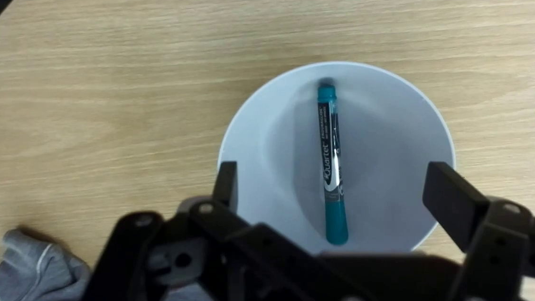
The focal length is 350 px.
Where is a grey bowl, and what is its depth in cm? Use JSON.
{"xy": [390, 162], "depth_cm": 30.5}
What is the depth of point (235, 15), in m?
0.282
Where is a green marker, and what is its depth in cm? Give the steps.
Pixel: (331, 167)
Endpoints: (327, 83), (337, 245)
Apparent span = sqrt((337 - 327)^2 + (245 - 83)^2) = 162 px
Real span ≈ 13.9 cm
Distance from the camera = focal length * real span / apparent span = 350 * 13.9 / 162 = 30.0 cm
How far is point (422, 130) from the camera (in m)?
0.262
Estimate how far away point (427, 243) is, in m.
0.340
